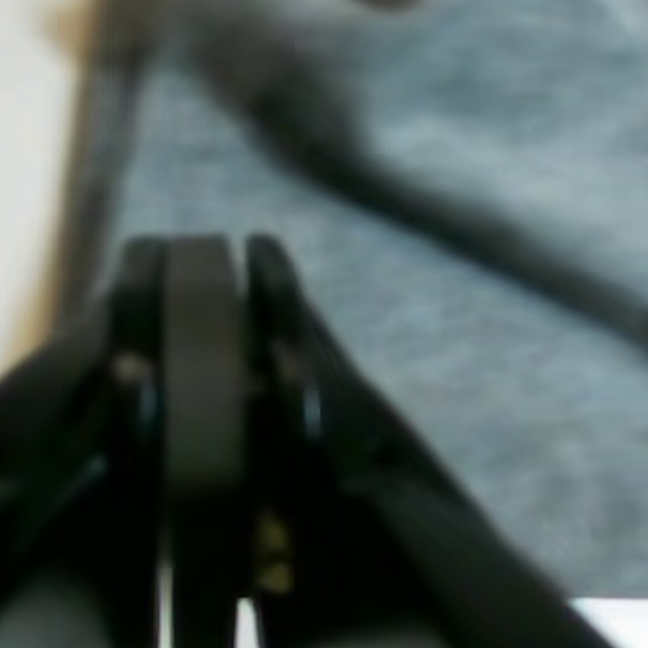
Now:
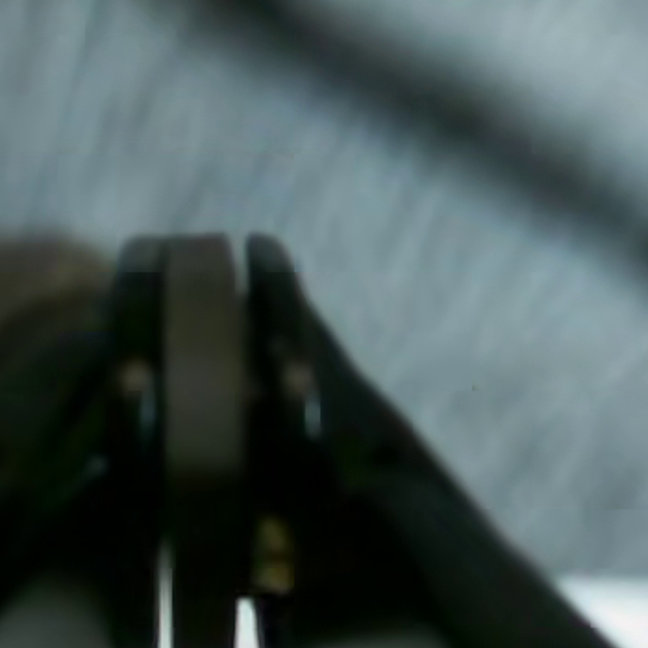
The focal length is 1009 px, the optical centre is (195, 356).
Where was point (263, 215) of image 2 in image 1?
[357, 312]
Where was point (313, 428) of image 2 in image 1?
on the gripper
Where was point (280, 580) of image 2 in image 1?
on the gripper
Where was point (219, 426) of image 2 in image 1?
on the gripper
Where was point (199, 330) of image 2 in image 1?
on the gripper
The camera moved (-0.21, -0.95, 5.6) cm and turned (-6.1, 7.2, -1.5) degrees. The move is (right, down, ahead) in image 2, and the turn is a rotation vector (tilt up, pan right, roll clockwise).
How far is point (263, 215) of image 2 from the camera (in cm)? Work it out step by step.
Same point in image 1: (357, 312)
Lens distortion: small
Corrected for the turn = (357, 312) rotated by (6.1, -7.2, 1.5) degrees = (232, 207)
Parallax in x = 232 - 263 = -31 px
Pixels from centre = 232 - 195 = 37 px
Depth = (focal length * move right - pixels from centre * move ahead) / parallax = (1009 * (-0.21) - 37 * 5.6) / (-31) = (-211.89 - 207.2) / (-31) = -419.09 / (-31) = 13.5 cm
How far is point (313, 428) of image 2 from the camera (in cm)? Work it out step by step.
Same point in image 1: it moves with the camera, so can't triangulate
Depth by eye ≈ 8.9 cm
